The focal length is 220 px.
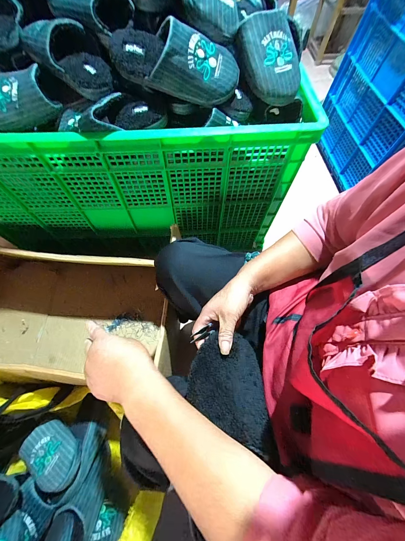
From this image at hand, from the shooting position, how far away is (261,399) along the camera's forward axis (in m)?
0.326

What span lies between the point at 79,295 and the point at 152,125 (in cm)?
63.2

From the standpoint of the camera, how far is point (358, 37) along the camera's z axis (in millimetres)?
883

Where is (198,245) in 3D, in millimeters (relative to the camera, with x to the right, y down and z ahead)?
(-8, -53, 470)

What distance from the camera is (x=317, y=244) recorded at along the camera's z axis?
38.2 centimetres

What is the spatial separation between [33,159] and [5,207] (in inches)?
9.38

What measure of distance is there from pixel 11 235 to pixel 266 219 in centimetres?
88.9

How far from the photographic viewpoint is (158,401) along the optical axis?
0.843 feet

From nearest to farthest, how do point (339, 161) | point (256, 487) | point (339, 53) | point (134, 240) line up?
1. point (256, 487)
2. point (134, 240)
3. point (339, 161)
4. point (339, 53)

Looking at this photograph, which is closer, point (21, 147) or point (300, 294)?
point (300, 294)

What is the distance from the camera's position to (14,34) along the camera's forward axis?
1.493 feet

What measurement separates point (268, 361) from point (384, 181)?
0.283 metres

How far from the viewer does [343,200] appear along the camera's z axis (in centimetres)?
33.1

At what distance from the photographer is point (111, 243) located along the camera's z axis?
840 mm

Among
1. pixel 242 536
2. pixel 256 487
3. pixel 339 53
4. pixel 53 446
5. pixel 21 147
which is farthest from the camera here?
pixel 339 53

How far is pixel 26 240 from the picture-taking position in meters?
0.790

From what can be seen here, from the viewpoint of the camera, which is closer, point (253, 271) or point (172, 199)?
point (253, 271)

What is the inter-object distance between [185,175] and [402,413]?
1.928ft

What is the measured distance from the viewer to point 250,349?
1.194 ft

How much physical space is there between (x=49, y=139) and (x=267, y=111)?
0.510m

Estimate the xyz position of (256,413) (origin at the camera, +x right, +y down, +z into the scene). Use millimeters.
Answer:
(77, 201, 313)

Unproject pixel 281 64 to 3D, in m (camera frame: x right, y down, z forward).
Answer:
(0.168, -0.436, 0.470)

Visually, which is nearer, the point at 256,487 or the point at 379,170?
the point at 256,487
